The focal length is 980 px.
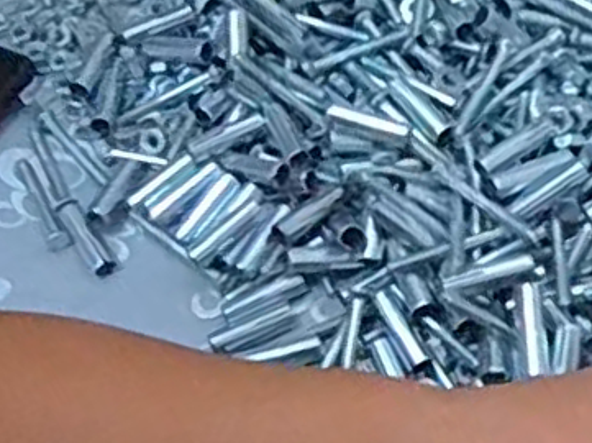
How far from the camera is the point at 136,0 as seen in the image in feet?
1.762

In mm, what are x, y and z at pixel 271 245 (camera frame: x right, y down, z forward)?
(-11, 11, 444)

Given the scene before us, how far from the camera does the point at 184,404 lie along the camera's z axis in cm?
33.7

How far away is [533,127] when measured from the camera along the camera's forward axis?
442 mm

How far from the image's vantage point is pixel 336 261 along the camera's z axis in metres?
0.443

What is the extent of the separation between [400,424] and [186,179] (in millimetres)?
191

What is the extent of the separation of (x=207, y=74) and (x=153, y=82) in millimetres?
31

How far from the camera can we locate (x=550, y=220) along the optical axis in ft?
1.384

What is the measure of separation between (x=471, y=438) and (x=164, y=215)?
20.4 cm

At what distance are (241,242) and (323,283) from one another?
0.137 feet

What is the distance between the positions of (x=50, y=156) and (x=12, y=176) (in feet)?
0.069

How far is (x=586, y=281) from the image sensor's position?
1.391 ft

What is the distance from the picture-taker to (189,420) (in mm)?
334

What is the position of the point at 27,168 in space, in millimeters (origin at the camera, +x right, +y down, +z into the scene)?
(-133, -26, 485)

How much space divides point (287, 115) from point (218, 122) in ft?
0.110

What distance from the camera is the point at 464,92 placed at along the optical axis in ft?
1.523

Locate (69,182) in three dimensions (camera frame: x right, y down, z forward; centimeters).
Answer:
(-11.1, -1.9, 48.2)

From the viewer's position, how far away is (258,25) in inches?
19.17
